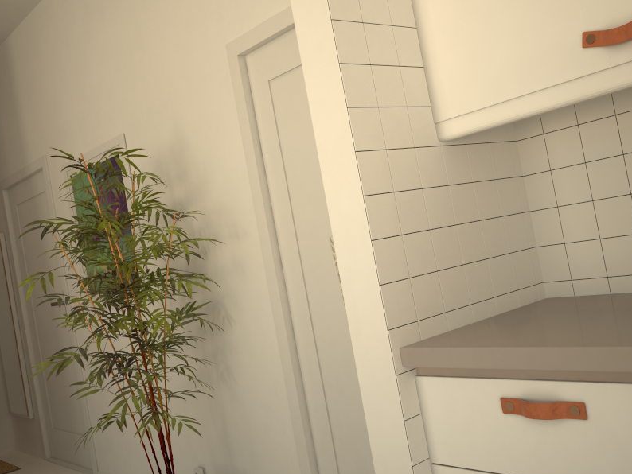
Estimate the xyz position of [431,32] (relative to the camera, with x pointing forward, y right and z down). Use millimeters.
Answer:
(1652, 271, -481)

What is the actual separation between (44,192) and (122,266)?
7.02 ft

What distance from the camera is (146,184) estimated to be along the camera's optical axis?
11.3 feet

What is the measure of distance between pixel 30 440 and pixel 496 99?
4.85 metres

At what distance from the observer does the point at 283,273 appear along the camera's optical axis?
2.77 meters

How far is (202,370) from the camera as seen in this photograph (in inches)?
129

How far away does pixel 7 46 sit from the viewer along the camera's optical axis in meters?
4.65

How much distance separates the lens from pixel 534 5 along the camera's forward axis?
1.45m

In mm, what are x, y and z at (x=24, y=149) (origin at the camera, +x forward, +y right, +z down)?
(4643, -1941, -585)

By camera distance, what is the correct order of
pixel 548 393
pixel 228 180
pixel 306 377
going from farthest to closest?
pixel 228 180, pixel 306 377, pixel 548 393

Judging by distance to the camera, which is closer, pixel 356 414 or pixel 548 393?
pixel 548 393

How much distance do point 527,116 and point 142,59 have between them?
231cm

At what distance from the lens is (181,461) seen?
3.53 metres

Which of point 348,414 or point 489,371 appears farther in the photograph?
point 348,414

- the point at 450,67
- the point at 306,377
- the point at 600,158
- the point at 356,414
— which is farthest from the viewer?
the point at 306,377

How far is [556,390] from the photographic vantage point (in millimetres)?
1276

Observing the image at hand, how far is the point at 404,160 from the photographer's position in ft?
5.24

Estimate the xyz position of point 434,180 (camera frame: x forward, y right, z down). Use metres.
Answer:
(1.66, 0.28, -0.13)

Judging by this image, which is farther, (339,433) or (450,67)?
(339,433)

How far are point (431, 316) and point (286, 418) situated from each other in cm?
140

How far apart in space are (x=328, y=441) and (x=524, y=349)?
1.57 metres

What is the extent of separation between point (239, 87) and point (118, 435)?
232cm

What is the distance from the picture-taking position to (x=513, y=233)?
1.84 meters
